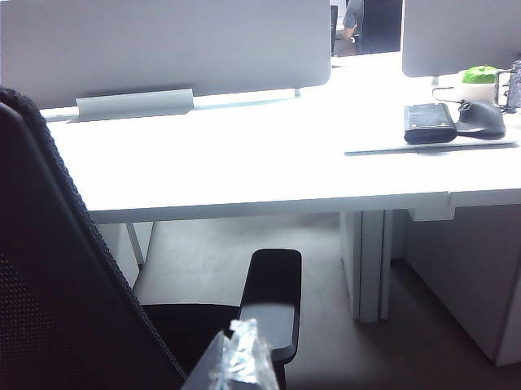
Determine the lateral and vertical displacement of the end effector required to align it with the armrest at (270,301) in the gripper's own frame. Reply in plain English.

Move the gripper 1.0cm to the right and 32.0cm down.

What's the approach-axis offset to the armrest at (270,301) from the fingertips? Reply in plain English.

It's 30.4cm.

